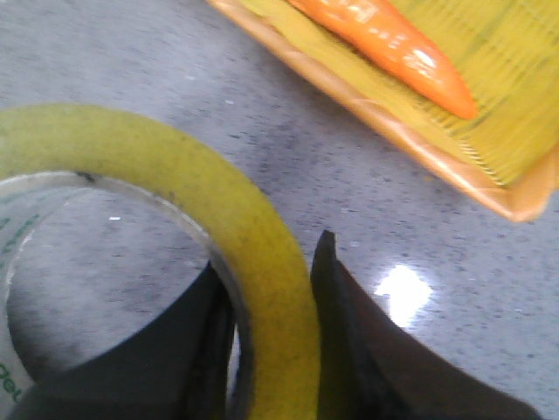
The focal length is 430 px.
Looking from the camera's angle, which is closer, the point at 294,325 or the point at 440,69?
the point at 294,325

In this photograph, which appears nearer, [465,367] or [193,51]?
[465,367]

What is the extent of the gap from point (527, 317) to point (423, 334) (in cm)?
5.9

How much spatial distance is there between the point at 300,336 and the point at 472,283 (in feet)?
0.601

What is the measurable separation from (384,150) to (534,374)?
0.490 ft

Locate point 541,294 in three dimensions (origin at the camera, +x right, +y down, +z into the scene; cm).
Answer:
(14.7, 5.8, 24.4)

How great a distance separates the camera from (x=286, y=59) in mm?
211

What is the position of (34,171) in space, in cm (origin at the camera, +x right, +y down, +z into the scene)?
(-5.2, -0.4, 9.2)

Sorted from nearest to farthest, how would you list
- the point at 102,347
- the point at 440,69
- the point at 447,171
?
the point at 447,171, the point at 440,69, the point at 102,347

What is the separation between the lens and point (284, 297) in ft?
0.324

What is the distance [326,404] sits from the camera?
0.302ft

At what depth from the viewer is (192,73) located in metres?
0.281

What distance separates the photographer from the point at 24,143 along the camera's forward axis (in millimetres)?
93

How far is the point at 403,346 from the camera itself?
76 millimetres

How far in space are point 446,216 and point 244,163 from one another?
0.126 metres

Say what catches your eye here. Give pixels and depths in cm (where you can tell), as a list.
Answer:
- yellow band (203,225)
- orange carrot (393,48): 23.6 cm

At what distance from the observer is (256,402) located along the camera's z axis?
0.095m

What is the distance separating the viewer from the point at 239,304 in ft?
0.317
